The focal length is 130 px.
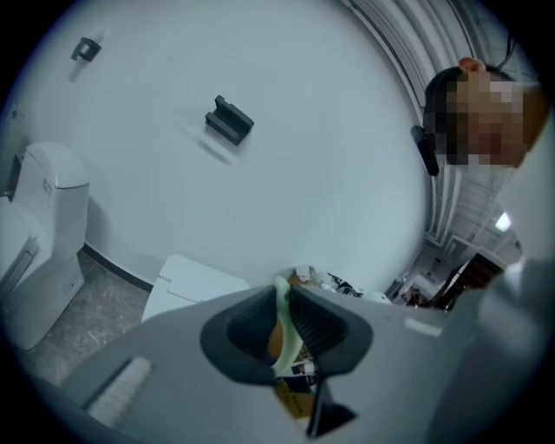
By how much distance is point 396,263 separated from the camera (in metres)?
1.713

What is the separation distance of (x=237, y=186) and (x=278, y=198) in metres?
0.206

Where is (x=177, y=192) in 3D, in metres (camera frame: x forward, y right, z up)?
(0.475, -0.442, 0.124)

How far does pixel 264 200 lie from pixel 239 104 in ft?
1.455

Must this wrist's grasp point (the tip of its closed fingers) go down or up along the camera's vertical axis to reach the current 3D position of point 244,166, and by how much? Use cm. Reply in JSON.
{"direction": "up", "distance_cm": 29.2}

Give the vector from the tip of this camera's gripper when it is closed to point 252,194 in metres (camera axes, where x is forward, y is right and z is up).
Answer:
(0.481, -0.131, 0.178)

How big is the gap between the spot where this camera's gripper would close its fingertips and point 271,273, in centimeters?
76.2

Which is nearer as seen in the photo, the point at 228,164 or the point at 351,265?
the point at 228,164

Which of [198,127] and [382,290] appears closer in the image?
[198,127]

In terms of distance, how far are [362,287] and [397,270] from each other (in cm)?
130.8

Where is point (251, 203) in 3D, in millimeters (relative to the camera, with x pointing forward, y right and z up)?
(605, -130, 86)

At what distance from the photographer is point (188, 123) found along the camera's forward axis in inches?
15.28

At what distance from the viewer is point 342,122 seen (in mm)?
580

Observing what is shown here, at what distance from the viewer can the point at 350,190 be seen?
30.19 inches

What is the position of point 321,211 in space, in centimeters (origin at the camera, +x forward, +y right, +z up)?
(74.9, 24.8, 6.1)

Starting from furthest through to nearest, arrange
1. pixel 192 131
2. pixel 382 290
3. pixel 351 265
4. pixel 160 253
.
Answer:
1. pixel 382 290
2. pixel 351 265
3. pixel 160 253
4. pixel 192 131

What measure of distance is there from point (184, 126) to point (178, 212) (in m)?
0.369

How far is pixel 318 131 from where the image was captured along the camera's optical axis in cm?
56.5

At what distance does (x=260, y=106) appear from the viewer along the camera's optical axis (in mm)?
448

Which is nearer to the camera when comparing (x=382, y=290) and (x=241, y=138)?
(x=241, y=138)

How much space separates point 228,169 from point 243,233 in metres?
0.316

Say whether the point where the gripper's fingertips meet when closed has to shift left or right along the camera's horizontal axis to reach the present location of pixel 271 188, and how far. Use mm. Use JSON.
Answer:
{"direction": "left", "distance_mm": 44}

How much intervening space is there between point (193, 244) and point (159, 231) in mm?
185

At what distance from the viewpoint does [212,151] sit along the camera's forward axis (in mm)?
467

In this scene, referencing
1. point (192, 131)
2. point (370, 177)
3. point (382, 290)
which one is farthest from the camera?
point (382, 290)

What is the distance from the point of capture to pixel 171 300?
30.4 cm

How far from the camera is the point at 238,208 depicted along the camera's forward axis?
59.3 centimetres
